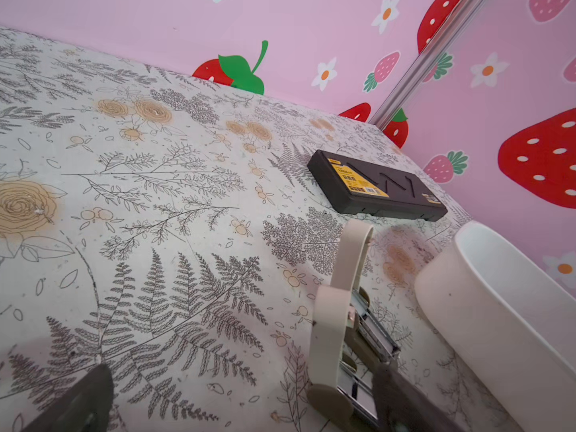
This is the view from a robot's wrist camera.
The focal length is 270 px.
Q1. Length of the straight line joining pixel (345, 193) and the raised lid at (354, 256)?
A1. 14.9 centimeters

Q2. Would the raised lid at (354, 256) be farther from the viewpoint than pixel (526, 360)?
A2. no

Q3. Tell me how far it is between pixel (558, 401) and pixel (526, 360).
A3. 3.0 centimeters

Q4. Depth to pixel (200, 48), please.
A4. 40.7 centimeters

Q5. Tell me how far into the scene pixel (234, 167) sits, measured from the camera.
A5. 28.6 centimeters

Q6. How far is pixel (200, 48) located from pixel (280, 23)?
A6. 14.3 centimeters

